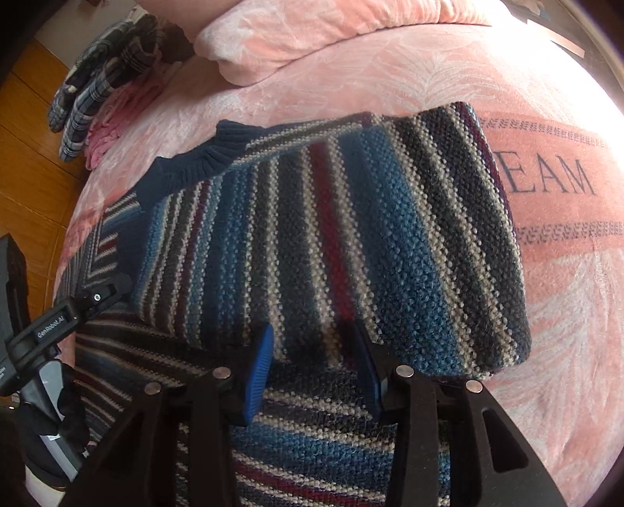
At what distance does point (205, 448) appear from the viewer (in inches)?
1.68

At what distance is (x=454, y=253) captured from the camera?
0.333ft

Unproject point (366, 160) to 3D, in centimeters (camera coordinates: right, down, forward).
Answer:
(3.4, -6.6, 13.6)

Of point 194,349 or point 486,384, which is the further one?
point 194,349

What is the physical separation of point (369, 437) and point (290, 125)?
0.242m

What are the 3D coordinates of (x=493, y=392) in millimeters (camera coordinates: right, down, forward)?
(105, 74, 94)

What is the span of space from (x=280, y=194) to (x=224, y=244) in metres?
0.052

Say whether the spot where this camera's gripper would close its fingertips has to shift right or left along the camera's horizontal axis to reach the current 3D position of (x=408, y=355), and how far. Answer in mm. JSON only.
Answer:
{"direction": "right", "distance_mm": 44}

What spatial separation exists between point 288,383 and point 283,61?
382 millimetres

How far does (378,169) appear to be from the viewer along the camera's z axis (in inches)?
5.15

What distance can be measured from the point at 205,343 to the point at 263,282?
0.058 m

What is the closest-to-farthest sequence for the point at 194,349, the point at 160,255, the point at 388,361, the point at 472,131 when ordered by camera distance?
1. the point at 388,361
2. the point at 472,131
3. the point at 194,349
4. the point at 160,255

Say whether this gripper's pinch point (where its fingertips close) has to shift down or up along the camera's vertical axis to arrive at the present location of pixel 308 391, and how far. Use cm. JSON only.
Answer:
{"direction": "down", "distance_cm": 3.4}

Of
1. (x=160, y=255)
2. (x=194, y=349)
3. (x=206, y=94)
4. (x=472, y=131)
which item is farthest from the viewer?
(x=206, y=94)

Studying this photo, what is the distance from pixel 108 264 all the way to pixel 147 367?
0.174 meters

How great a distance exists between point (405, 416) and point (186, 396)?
0.071 metres

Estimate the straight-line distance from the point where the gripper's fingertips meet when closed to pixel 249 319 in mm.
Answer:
39

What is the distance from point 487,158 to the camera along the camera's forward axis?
0.104 metres

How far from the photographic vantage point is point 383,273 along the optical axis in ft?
0.381

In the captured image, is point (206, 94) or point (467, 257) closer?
point (467, 257)

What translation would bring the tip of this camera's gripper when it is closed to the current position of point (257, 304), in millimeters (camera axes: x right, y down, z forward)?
(-33, -14, 8)

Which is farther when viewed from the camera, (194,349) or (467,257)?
(194,349)

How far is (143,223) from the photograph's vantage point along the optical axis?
207mm

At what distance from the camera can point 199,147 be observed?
0.234 metres

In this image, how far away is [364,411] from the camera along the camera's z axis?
0.355 ft

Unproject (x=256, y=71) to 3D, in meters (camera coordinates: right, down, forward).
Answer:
(-0.078, -0.272, 0.247)

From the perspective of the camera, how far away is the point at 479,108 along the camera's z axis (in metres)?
0.147
